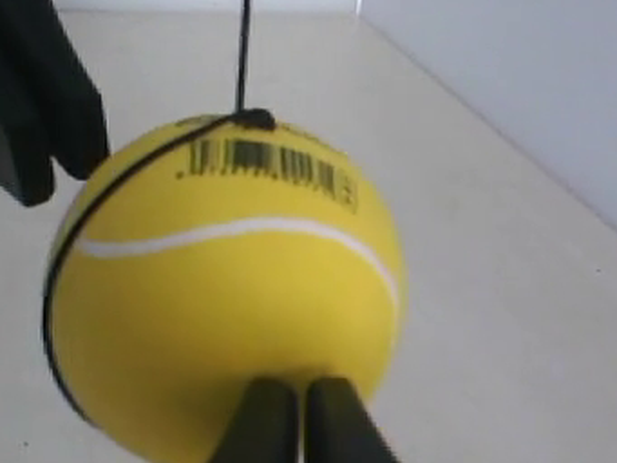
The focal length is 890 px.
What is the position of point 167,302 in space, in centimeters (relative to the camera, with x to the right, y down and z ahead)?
(-1.8, 0.9, 11.6)

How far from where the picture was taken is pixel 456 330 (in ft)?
1.524

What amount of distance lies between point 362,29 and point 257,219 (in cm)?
85.3

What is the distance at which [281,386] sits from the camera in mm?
113

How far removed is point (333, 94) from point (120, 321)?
65.1cm

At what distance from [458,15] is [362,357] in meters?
0.675

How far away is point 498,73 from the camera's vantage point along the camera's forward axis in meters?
0.704

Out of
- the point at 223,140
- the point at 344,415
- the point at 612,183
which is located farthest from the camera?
the point at 612,183

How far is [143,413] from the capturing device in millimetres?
121

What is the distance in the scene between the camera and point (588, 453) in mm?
393

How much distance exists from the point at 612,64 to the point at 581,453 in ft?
0.930

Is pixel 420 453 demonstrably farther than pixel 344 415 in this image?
Yes

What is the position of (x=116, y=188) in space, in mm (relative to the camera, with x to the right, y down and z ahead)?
(-26, -6, 122)

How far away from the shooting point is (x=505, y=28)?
0.687 m

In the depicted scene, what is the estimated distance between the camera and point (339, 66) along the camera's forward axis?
823 mm

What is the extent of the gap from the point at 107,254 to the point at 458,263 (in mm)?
424

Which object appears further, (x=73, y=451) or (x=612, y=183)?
(x=612, y=183)

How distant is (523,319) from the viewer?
482 mm

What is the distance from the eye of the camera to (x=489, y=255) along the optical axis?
0.538 meters

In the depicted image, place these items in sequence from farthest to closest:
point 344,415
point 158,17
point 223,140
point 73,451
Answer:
point 158,17, point 73,451, point 223,140, point 344,415

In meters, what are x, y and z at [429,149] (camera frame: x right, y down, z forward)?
(0.092, -0.062, 0.672)

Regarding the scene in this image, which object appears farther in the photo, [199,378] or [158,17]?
[158,17]
